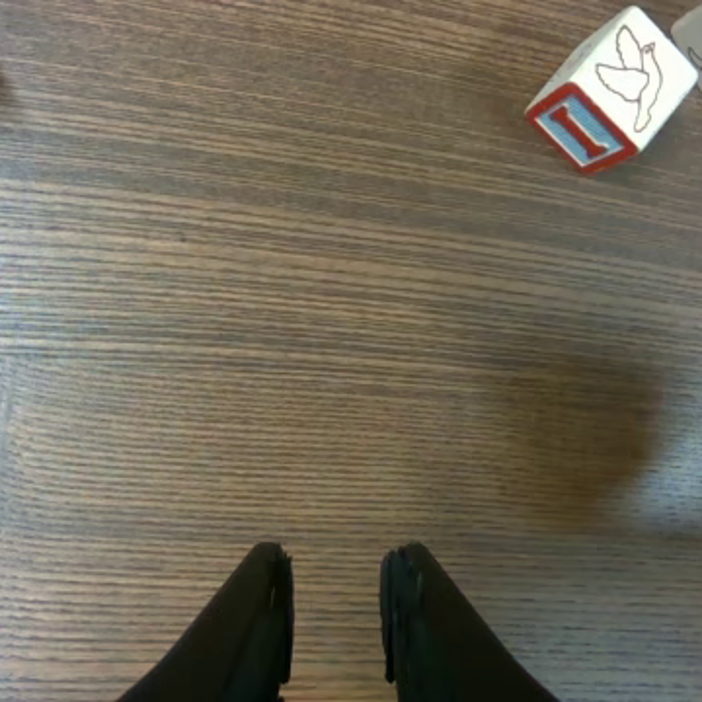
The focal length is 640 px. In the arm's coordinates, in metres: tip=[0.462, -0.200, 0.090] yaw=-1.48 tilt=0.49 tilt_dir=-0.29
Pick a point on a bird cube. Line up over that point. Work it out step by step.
Bird cube: at (613, 94)
Spot straight below the gripper: (280, 463)
Gap right in the picture: about 0.088 m
Gap up in the picture: about 0.106 m
Picture right, in the arm's axes = (cos(yaw), sin(yaw)) = (cos(-1.48), sin(-1.48)) = (0.091, -0.996)
Picture up, in the arm's axes = (-sin(yaw), cos(yaw)) = (0.996, 0.091)
Move = gap right * picture right + gap up * picture up = 0.088 * (0.091, -0.996) + 0.106 * (0.996, 0.091) = (0.114, -0.078) m
New position = tip + move = (0.462, -0.200) + (0.114, -0.078) = (0.576, -0.278) m
Distance to move = sqrt(0.114^2 + (-0.078)^2) = 0.138 m
Lined up already (within 0.02 m)? 0.138 >= 0.02, so no
